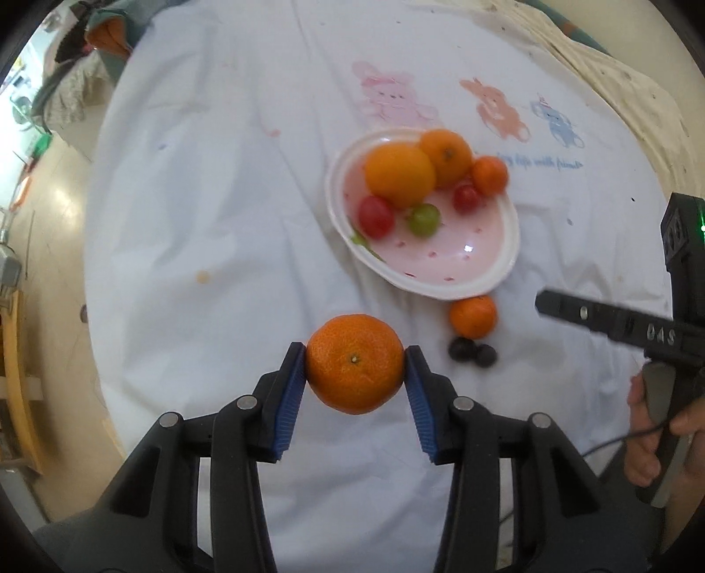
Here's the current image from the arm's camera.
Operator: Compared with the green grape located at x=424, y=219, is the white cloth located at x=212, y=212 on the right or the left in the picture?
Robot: left
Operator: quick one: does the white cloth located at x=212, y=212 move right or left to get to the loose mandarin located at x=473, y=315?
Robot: right
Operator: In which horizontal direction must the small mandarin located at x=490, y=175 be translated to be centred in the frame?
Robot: left
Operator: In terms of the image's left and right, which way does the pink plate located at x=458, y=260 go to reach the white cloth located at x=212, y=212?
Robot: left
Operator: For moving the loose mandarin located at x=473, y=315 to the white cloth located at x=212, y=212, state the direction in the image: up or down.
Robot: up
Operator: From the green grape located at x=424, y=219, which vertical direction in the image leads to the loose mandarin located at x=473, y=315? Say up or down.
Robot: down
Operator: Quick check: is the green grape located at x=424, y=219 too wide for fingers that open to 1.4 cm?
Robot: Yes.
